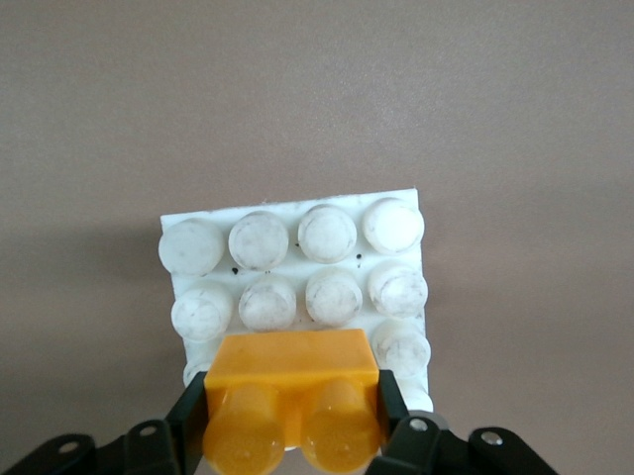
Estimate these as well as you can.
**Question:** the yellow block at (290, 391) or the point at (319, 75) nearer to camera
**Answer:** the yellow block at (290, 391)

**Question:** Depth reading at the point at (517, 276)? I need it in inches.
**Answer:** 8.2 inches

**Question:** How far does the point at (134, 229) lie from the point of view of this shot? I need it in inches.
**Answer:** 7.5 inches

